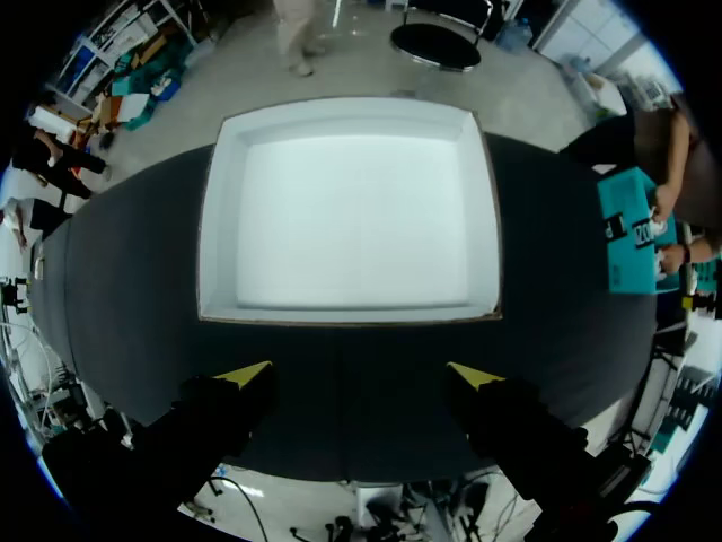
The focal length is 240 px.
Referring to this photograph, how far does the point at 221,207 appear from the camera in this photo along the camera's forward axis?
27.2 cm

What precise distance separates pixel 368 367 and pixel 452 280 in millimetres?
187

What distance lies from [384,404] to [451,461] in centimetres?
21.8

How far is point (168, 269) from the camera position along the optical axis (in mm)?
356

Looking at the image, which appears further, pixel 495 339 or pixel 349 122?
pixel 495 339

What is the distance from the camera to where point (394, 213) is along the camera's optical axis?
35.2cm

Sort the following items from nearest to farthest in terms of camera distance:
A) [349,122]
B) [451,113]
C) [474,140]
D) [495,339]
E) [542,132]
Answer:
[451,113] → [474,140] → [349,122] → [495,339] → [542,132]

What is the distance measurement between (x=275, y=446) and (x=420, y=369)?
1.031 ft

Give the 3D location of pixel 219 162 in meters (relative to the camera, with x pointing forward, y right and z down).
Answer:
(0.250, -0.190, -0.154)

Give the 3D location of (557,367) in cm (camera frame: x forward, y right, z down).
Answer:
(34.8, 41.3, 19.1)

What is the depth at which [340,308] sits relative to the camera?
0.351 metres

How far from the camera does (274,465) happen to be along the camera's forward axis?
0.352 meters

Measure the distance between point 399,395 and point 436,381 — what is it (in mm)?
63

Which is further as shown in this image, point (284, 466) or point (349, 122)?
point (284, 466)

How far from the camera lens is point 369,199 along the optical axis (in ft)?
1.157

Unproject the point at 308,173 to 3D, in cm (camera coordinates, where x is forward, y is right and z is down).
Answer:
(35.3, -8.6, -16.7)

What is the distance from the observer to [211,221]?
0.253m

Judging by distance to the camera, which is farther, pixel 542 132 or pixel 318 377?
pixel 542 132

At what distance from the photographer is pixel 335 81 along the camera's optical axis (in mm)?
1089

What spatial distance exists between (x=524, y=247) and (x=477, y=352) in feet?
0.662

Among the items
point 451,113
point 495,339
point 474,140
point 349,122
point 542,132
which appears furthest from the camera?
point 542,132

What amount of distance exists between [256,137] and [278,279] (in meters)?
0.251

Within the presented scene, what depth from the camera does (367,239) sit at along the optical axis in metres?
0.352
